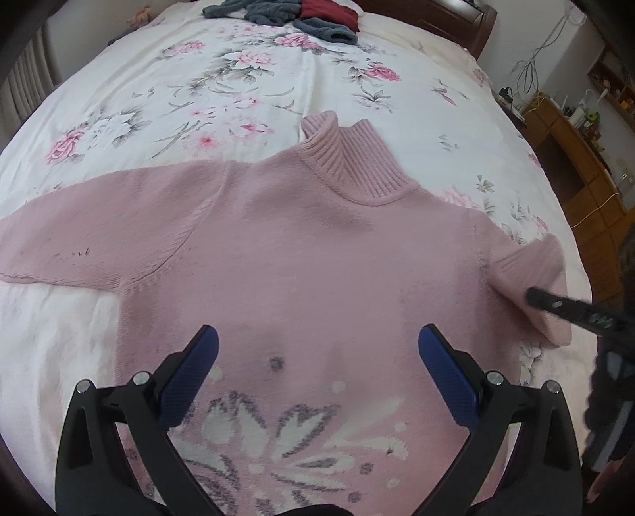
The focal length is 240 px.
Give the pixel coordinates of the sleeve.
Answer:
(528, 270)

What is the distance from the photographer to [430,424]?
6.88 inches

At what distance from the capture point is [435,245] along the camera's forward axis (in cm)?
26.5

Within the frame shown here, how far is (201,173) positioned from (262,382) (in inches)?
9.01

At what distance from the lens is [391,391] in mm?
188

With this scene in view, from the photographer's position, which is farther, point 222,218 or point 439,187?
point 439,187

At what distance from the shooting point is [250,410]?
0.534ft

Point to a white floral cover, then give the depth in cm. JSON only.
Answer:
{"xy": [237, 79], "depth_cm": 34.6}

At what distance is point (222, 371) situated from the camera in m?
0.173

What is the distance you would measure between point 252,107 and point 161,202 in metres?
0.211

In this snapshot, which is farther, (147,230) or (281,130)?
(281,130)

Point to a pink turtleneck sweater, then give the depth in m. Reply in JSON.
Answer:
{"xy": [310, 270], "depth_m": 0.227}

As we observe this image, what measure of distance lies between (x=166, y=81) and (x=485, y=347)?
681 mm

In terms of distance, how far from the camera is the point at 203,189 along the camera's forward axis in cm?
23.8

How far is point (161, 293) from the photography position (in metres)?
0.186

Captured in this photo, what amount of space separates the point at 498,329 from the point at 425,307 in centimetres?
11.5

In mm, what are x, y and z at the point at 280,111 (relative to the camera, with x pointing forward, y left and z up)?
(326, 59, 233)

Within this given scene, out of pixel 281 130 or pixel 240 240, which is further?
pixel 281 130

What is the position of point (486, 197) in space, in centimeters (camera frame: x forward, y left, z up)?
(32.3, -27.7, 10.5)

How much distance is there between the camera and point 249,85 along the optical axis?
34.2cm
